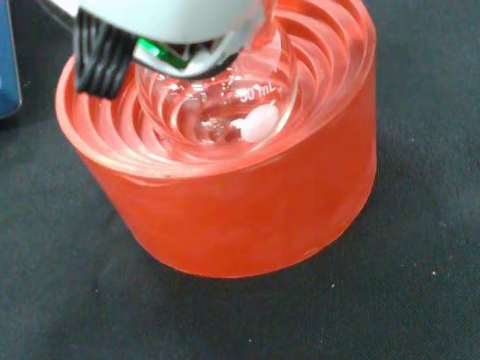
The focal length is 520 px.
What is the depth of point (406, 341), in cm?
14.0
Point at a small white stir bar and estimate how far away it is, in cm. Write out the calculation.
Location: (257, 126)
Edge pixels: (240, 135), (279, 112)
Size in the image = √((279 − 240)² + (135 − 112)²) = 45 px
Physical size ≈ 1.3 cm
Depth = focal length × physical size / size in the image = 520 × 1.3 / 45 = 15.0 cm
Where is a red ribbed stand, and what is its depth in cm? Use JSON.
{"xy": [248, 204], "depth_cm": 13.5}
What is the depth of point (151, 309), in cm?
16.1
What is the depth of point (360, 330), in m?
0.145
